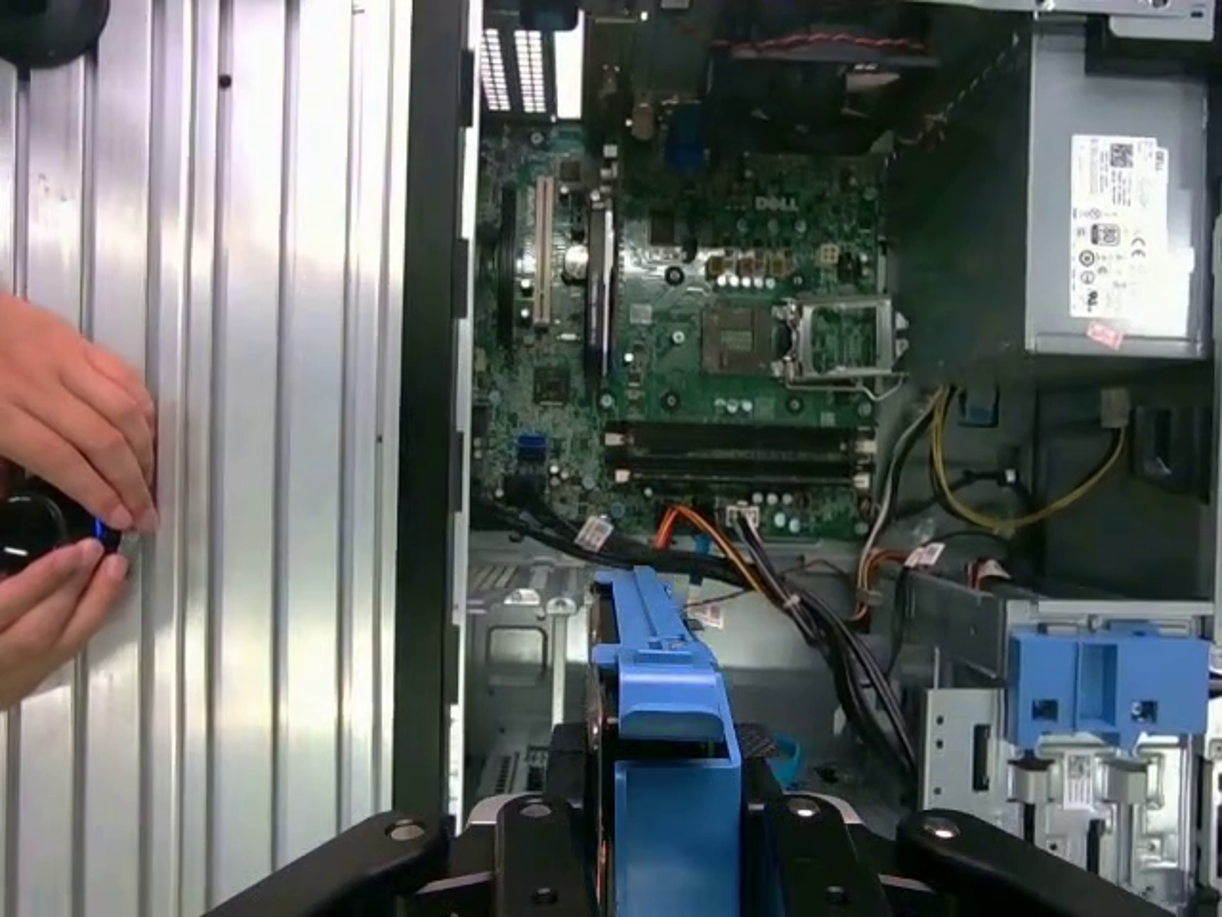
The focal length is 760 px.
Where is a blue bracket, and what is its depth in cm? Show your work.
Pixel: (676, 801)
Endpoints: (621, 748), (736, 737)
Size in pixels = √((736 - 621)² + (748 - 737)²) = 116 px
Real size ≈ 2.0 cm
Depth = focal length · real size / size in pixels = 760 · 2.0 / 116 = 13.1 cm
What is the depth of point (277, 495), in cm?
46.3
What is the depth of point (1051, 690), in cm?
30.7
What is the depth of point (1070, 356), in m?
0.326
